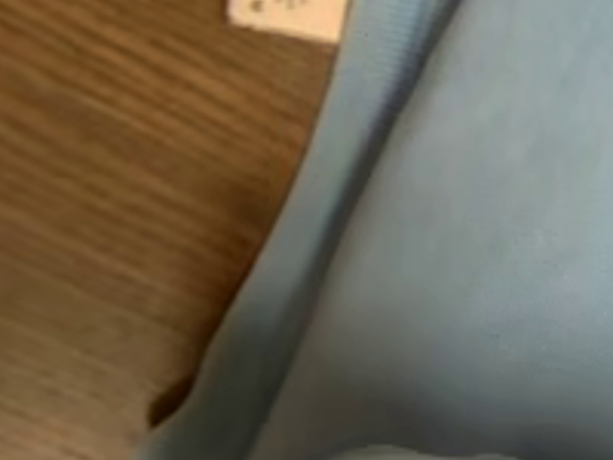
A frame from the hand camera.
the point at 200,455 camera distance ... 22.0 cm
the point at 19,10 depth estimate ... 20.6 cm
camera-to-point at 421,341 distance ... 21.1 cm
